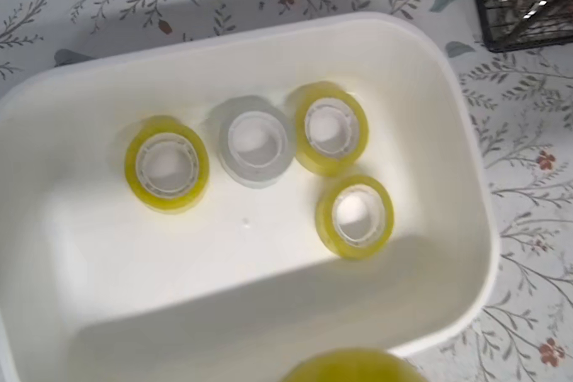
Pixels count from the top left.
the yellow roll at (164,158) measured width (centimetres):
5
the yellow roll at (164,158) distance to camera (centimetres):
25
